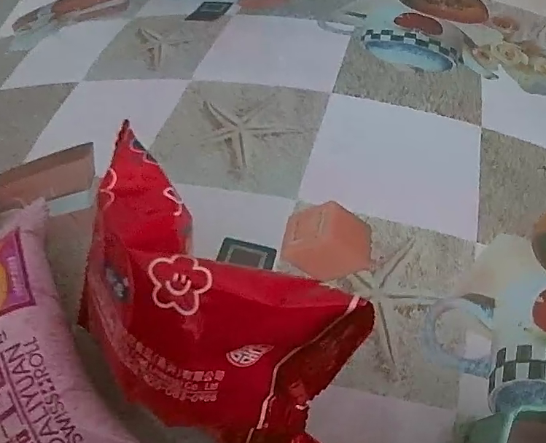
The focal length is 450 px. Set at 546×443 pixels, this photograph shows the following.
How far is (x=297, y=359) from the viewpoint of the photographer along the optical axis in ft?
0.284

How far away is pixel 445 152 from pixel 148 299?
0.138 metres

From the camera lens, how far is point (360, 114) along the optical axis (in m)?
0.188

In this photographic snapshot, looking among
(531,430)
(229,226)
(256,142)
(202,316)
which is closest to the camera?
(202,316)

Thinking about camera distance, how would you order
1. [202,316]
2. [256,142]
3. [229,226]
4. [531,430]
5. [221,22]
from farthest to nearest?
[221,22], [256,142], [229,226], [531,430], [202,316]

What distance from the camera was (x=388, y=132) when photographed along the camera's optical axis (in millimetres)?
182

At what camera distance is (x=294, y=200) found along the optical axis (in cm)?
16.6

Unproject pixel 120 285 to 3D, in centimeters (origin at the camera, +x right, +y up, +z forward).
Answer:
(-3.2, -1.2, 9.0)

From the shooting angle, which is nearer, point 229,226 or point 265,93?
point 229,226

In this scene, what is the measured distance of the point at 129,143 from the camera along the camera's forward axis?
0.364 ft

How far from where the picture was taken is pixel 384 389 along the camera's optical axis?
0.128 metres

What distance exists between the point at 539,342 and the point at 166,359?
0.123 meters

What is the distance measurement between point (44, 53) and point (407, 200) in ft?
0.770

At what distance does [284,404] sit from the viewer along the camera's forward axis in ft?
0.303

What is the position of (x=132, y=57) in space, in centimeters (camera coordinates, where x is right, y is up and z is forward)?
(-7.6, 9.3, 22.6)

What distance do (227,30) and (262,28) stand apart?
0.062 ft

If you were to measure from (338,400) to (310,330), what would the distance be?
0.184ft

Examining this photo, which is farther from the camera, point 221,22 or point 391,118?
point 221,22

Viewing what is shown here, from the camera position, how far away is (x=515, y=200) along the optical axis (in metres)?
0.162

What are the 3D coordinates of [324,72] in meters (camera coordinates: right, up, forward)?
(0.022, 0.072, 0.205)

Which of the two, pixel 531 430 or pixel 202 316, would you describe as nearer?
pixel 202 316

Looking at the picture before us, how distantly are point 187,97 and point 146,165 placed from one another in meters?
0.106

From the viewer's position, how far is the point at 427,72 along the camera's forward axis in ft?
0.665
